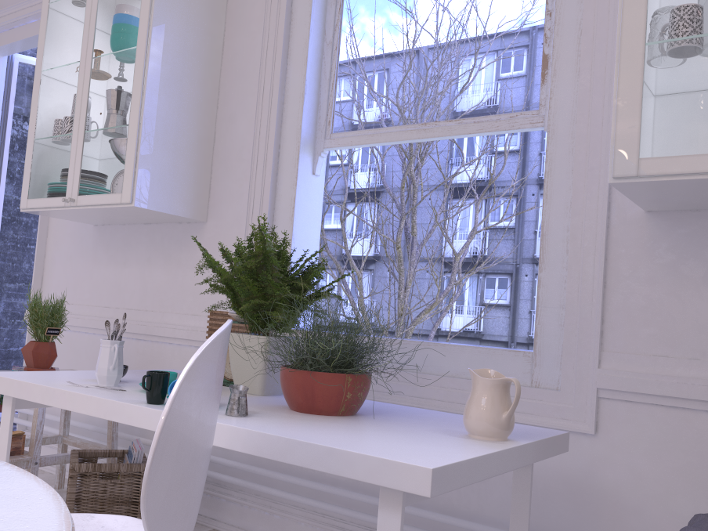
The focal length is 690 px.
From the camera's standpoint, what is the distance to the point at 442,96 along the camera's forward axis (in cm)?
259

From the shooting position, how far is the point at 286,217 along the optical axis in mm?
2814

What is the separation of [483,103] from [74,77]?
1.78 metres

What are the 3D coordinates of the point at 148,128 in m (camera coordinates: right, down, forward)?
(-0.82, -0.55, 2.76)

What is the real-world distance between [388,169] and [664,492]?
4.94 metres

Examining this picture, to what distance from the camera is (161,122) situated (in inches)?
111

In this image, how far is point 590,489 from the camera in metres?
1.99

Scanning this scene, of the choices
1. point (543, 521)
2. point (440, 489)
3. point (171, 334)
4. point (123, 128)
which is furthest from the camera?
point (171, 334)

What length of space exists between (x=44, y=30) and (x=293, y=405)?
7.95 ft

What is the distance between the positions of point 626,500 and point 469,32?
1665 millimetres

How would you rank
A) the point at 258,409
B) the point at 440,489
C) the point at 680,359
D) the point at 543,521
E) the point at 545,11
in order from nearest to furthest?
the point at 440,489 < the point at 258,409 < the point at 680,359 < the point at 543,521 < the point at 545,11

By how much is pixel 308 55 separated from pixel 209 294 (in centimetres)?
108

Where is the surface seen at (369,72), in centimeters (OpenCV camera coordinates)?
(6, -77, 280)

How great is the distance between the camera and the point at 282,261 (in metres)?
2.06

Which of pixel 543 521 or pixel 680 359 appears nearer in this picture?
pixel 680 359

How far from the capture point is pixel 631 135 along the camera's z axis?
165 cm

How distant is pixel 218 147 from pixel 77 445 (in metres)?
1.44

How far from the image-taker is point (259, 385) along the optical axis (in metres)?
1.99

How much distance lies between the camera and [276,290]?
200 centimetres

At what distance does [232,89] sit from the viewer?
302 cm

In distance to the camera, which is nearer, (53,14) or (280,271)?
(280,271)

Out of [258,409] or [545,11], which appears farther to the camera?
[545,11]

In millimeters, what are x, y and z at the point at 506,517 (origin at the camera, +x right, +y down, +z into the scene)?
(467, 773, 2123)
